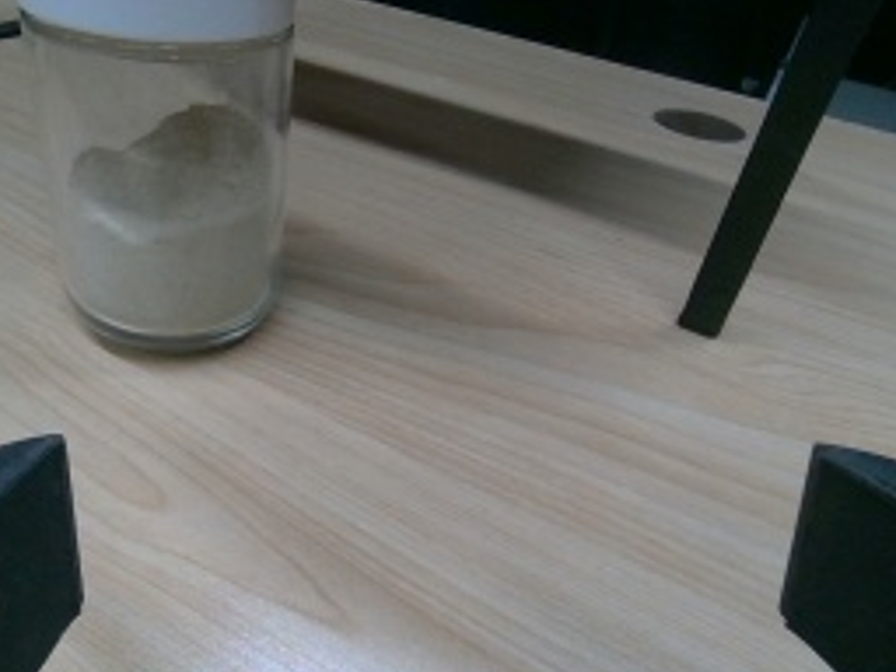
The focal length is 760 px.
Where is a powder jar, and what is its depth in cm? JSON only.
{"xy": [169, 187], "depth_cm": 15.1}
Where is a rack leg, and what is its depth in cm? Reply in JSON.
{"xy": [768, 187], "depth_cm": 18.6}
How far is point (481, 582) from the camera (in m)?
0.14
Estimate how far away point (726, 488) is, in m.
0.17
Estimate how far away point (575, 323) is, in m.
0.21
